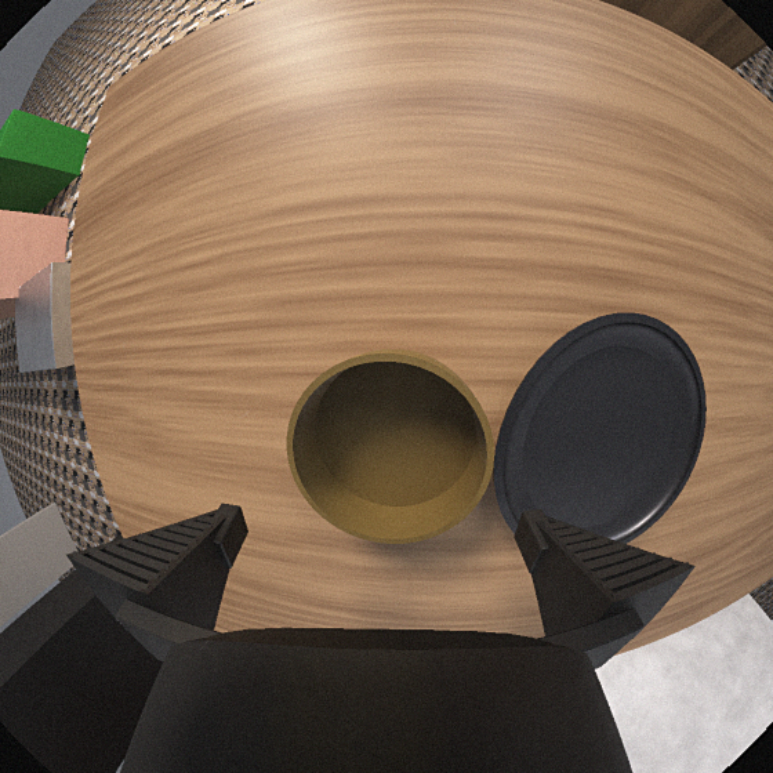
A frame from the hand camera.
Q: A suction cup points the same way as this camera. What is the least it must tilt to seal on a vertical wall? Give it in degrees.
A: 76 degrees
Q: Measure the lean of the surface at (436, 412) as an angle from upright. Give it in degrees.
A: 90 degrees
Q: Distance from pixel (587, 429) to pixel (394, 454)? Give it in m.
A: 0.093 metres
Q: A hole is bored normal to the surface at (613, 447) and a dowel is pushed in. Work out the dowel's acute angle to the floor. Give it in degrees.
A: 90 degrees
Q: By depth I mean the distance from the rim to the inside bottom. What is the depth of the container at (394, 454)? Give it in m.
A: 0.024 metres
